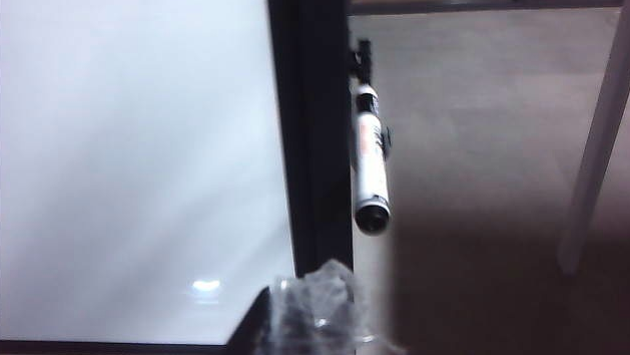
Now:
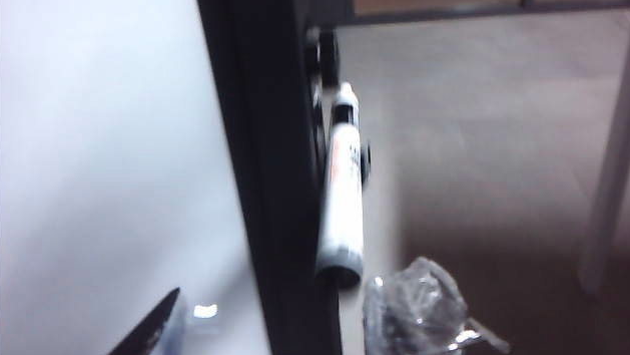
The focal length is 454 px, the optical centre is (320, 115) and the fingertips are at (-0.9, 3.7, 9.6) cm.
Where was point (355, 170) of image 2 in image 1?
[378, 147]
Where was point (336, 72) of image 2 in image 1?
[368, 72]
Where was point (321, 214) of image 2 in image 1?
[352, 177]
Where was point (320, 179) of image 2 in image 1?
[352, 152]
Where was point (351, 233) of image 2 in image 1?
[378, 189]
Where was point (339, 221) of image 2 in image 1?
[369, 180]
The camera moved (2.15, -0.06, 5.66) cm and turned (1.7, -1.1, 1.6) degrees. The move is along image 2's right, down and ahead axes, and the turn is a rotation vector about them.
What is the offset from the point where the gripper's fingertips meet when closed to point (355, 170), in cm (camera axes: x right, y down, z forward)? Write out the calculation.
Same point in image 1: (378, 147)
Lens distortion: small
With the camera's turn undone = (378, 147) rotated by (-1.7, 1.1, -1.6) degrees = (388, 159)
Shift in x = 388 - 355 = 33 px
Pixels from centre = 388 - 320 = 68 px
Depth = (focal length * move right - pixels from centre * move ahead) / shift = (454 * 2.15 - 68 * 5.66) / 33 = (976.1 - 384.88) / 33 = 591.22 / 33 = 17.9 cm
Right of the camera = (x - centre x) * depth / focal length = (355 - 320) * 17.9 / 454 = 1.4 cm
Down from the camera = (y - centre y) * depth / focal length = (170 - 115) * 17.9 / 454 = 2.2 cm
From the fingertips = (right, down, depth) - fingertips = (1.4, 2.2, 17.9) - (-0.9, 3.7, 9.6) = (2.3, -1.5, 8.3) cm
Is that point where the fingertips would close? no
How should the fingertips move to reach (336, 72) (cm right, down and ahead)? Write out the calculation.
Same point in image 1: (368, 72)
Lens distortion: small
With the camera's turn undone = (368, 72) rotated by (-1.7, 1.1, -1.6) degrees = (376, 84)
Shift in x = 376 - 336 = 40 px
Pixels from centre = 376 - 320 = 56 px
Depth = (focal length * move right - pixels from centre * move ahead) / shift = (454 * 2.15 - 56 * 5.66) / 40 = (976.1 - 316.96) / 40 = 659.14 / 40 = 16.5 cm
Right of the camera = (x - centre x) * depth / focal length = (336 - 320) * 16.5 / 454 = 0.6 cm
Down from the camera = (y - centre y) * depth / focal length = (72 - 115) * 16.5 / 454 = -1.6 cm
From the fingertips = (right, down, depth) - fingertips = (0.6, -1.6, 16.5) - (-0.9, 3.7, 9.6) = (1.5, -5.3, 6.9) cm
Is that point where the fingertips would close? no
